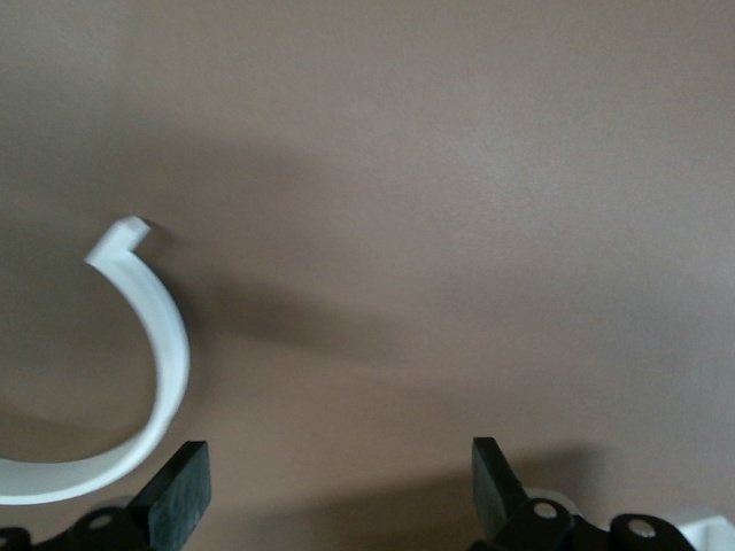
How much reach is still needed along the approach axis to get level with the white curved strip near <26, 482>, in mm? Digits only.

77

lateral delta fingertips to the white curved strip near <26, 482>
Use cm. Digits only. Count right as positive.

-18.1

